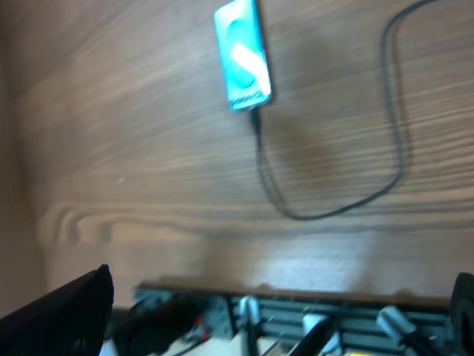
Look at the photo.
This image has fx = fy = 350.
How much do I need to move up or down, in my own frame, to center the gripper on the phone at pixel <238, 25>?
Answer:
Estimate: 0.039m up.
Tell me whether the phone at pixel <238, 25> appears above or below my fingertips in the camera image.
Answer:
In the camera image, the phone at pixel <238, 25> is above the fingertips.
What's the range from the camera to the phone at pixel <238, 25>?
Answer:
Its depth is about 0.473m.
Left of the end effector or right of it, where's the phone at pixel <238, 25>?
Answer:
Left, that's it.
